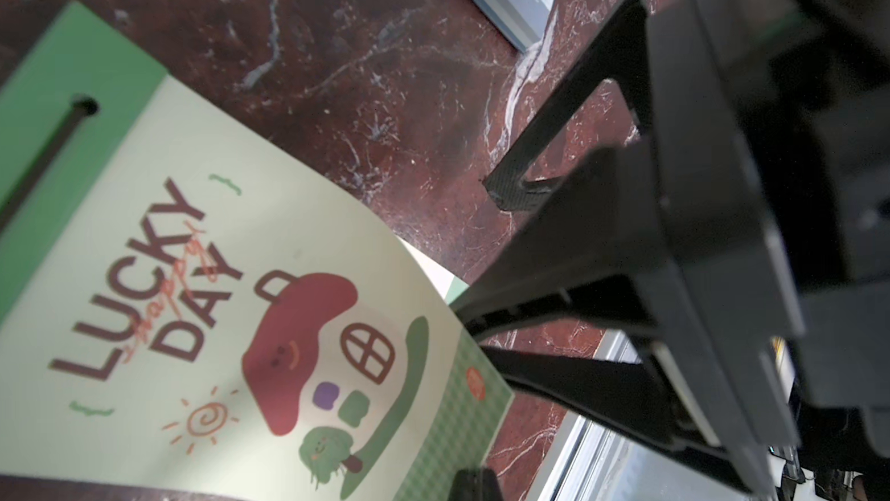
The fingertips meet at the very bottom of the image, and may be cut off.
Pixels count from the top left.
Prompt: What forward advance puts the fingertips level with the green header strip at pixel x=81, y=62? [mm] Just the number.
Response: 33

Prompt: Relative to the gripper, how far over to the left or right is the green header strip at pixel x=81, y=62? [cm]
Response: left by 9

